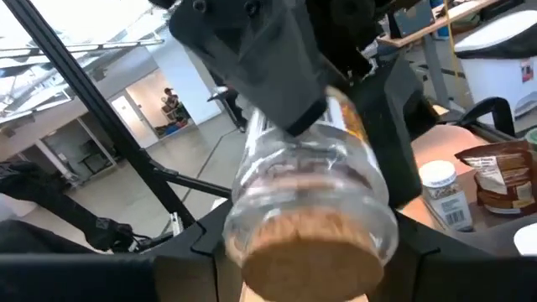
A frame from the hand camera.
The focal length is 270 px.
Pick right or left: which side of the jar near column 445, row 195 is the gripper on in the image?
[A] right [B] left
B
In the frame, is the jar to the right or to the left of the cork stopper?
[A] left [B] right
B
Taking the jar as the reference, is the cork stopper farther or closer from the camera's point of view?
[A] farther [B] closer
B
